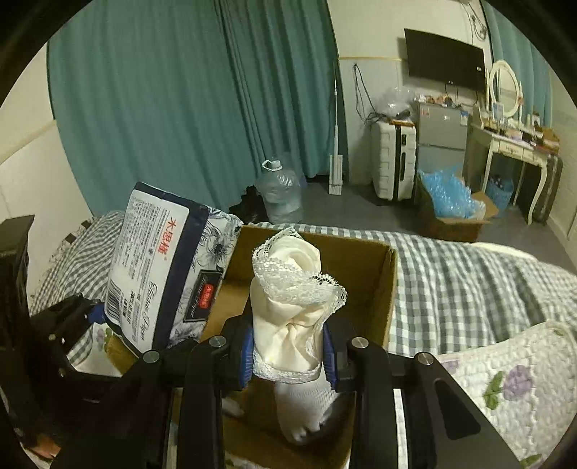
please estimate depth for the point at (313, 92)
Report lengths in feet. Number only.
5.3
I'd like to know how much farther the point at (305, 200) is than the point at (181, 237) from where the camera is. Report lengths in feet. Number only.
5.6
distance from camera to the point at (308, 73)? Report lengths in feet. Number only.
5.0
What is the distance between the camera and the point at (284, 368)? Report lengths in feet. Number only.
0.3
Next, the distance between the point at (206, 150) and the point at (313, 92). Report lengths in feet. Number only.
3.4
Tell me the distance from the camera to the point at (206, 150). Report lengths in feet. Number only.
4.9
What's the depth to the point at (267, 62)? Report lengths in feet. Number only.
5.0
